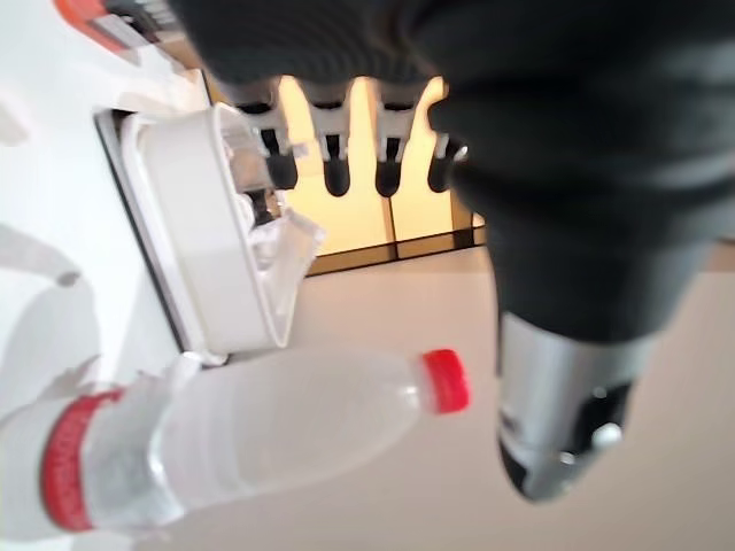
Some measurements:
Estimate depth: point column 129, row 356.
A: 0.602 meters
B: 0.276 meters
B: 0.276 meters
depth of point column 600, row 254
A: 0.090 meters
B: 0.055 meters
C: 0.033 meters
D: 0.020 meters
B: 0.055 meters
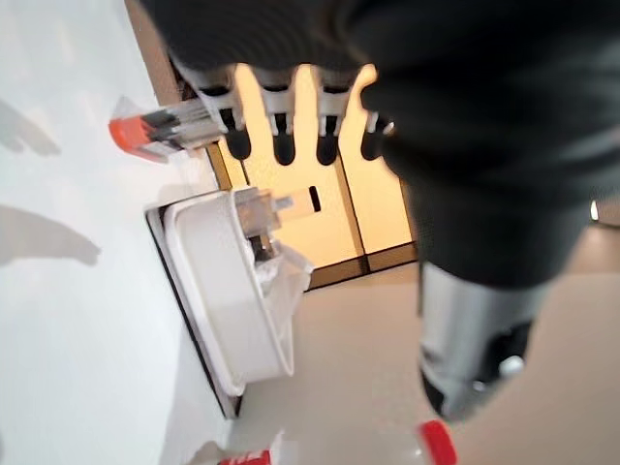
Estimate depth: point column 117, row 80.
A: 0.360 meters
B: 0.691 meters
A: 0.360 meters
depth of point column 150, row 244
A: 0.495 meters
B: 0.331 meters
B: 0.331 meters
